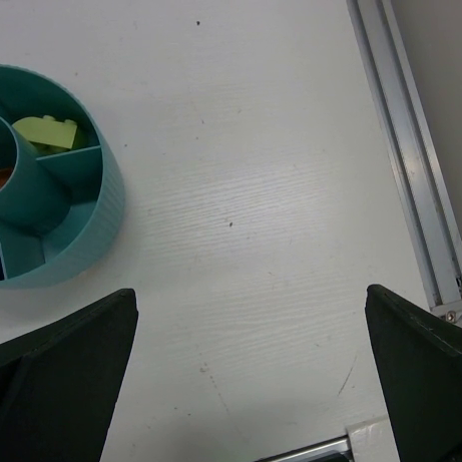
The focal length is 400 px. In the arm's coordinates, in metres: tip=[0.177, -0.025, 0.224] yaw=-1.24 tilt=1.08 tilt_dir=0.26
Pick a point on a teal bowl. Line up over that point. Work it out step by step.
Teal bowl: pixel (54, 215)
Going straight down, the gripper lands at: (228, 310)
Offset right in the picture ≈ -0.135 m
Offset up in the picture ≈ 0.070 m
Picture right, in the arm's axes = (cos(yaw), sin(yaw)) = (cos(-1.24), sin(-1.24)) = (0.325, -0.946)
Picture up, in the arm's axes = (-sin(yaw), cos(yaw)) = (0.946, 0.325)
Move = offset right × picture right + offset up × picture up = -0.135 × (0.325, -0.946) + 0.070 × (0.946, 0.325) = (0.022, 0.150) m
New position = tip + move = (0.177, -0.025) + (0.022, 0.150) = (0.199, 0.125) m
Distance to move = √(0.022² + 0.150²) = 0.152 m
Lined up before the move (within 0.02 m)? 0.152 ≥ 0.02, so no
